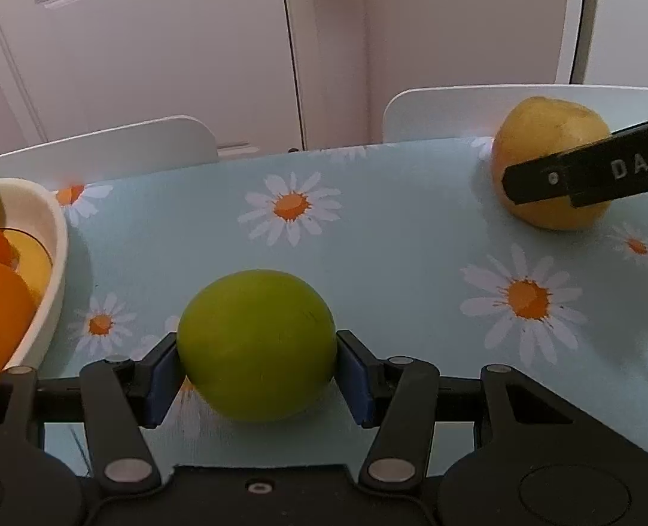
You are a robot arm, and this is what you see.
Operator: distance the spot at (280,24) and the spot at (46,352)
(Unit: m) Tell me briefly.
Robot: roughly 1.04 m
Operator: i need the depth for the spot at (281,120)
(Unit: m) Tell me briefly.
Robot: 1.21 m from the camera.
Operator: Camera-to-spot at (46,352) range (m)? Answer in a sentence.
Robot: The depth is 0.16 m.
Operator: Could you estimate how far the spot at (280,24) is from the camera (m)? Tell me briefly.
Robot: Roughly 0.99 m from the viewpoint.
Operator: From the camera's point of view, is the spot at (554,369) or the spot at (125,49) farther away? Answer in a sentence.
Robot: It's the spot at (125,49).
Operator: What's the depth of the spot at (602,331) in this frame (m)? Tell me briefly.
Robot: Approximately 0.18 m.
